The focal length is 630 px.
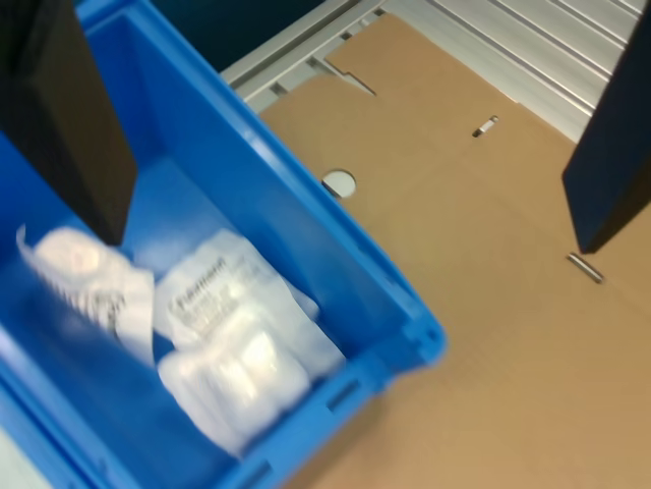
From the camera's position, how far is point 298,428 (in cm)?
31.0

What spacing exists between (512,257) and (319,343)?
6.11 inches

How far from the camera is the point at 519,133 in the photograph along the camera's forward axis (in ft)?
1.56

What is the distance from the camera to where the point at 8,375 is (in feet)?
0.78

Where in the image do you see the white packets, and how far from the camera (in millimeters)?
[239,341], 335 millimeters

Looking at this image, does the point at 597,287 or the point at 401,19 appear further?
the point at 401,19

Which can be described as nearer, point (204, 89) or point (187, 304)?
point (204, 89)

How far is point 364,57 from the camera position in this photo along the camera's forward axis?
1.660ft

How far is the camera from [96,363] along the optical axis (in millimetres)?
361

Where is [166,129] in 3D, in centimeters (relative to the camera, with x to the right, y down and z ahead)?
(-9.6, -6.7, 37.4)

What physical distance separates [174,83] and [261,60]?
0.20m

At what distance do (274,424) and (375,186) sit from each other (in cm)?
19.2

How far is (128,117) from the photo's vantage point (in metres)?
0.37

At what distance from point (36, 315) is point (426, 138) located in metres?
0.29

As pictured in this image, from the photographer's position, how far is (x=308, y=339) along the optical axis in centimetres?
35.4

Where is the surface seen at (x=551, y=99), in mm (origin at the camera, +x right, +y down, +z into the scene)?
(175, -112, 495)

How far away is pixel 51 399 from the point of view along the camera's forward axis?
0.24 metres
